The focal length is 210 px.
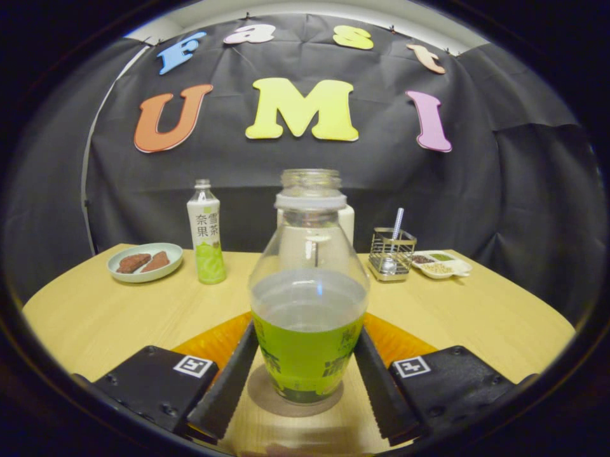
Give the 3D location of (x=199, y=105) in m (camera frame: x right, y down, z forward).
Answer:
(-0.356, -0.479, 0.495)

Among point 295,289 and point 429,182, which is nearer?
point 295,289

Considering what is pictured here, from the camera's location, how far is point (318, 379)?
3.67 inches

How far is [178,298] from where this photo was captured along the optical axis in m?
0.290

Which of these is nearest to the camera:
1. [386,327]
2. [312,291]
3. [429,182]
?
[312,291]

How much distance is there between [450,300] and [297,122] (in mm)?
661

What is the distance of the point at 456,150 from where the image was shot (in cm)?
56.3

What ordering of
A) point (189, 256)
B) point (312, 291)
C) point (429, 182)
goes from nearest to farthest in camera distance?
1. point (312, 291)
2. point (189, 256)
3. point (429, 182)

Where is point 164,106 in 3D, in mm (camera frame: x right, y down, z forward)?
(-521, -520, 472)

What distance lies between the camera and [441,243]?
25.37 inches

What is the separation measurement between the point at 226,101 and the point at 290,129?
10.03 inches

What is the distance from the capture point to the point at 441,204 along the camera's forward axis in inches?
24.08

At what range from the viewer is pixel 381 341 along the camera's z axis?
9.3 cm

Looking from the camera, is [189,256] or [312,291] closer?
[312,291]

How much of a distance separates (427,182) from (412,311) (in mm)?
524

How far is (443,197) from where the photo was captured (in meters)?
0.605

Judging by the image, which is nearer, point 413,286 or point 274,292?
point 274,292

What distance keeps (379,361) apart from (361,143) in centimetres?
63.6

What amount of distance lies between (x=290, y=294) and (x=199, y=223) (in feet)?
0.984

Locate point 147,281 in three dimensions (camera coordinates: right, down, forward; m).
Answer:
(-0.338, 0.127, 0.326)

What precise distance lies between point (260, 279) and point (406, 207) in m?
0.638

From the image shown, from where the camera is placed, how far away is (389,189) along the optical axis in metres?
0.596

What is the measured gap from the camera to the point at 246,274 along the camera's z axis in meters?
0.424
